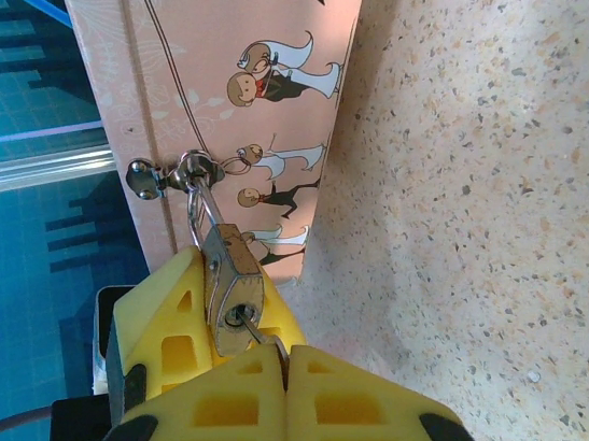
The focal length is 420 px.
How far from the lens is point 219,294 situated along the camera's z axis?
4.50 inches

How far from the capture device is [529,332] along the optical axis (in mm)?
132

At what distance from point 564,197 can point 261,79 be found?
0.324 feet

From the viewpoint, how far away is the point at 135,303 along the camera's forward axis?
0.131 meters

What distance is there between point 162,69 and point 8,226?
0.787 m

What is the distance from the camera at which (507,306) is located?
13.9cm

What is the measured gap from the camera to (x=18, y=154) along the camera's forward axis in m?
0.777

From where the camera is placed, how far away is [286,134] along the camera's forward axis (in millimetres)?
167

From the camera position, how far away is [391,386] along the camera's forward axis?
7.3cm

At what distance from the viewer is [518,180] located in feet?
0.404

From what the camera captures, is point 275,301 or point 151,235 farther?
point 151,235

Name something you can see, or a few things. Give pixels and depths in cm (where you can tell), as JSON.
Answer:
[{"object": "padlock", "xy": [228, 281], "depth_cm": 11.1}, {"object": "key", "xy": [279, 346]}]

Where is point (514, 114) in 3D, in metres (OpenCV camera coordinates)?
(0.062, -0.030, 0.119)

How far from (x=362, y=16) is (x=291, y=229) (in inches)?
4.00

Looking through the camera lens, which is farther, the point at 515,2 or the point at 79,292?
the point at 79,292

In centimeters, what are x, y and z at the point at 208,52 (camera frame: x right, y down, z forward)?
(-2.7, -5.4, 13.2)

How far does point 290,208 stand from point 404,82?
0.075 meters

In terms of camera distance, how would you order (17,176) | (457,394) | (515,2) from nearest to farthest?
(515,2) < (457,394) < (17,176)
